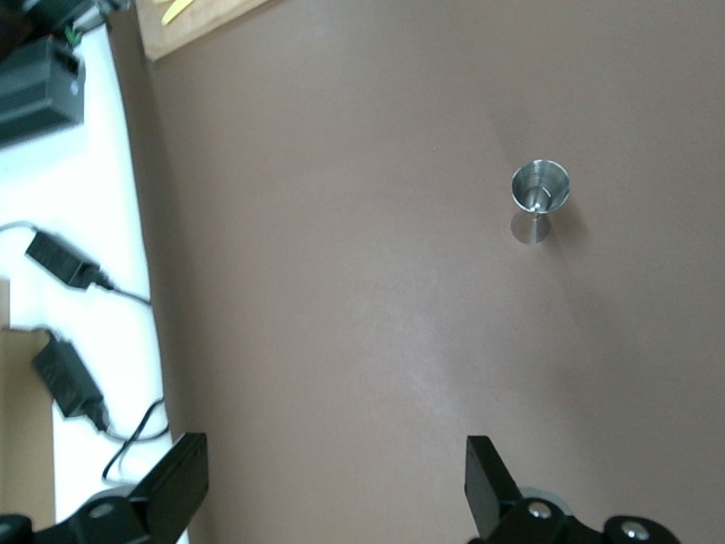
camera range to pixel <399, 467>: 0.461 metres.
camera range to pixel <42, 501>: 0.567 metres.
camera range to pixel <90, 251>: 0.635 metres.
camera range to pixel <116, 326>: 0.598 metres.
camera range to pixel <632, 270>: 0.432 metres.
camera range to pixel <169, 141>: 0.630 metres.
